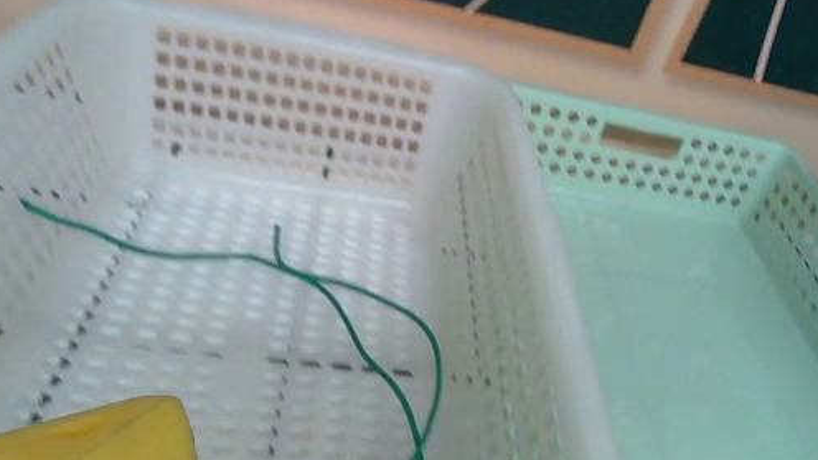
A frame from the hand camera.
the pale mint basket near (x=742, y=310) left or right of hand: Right
jaw tips to the white basket near (x=182, y=129) forward along the gripper's pointing direction: 31cm
the pale mint basket near (x=742, y=310) forward offset from the gripper tips along the gripper's pointing direction: 31cm
the white basket near (x=182, y=129) L-R distance from jaws: 21cm to the left
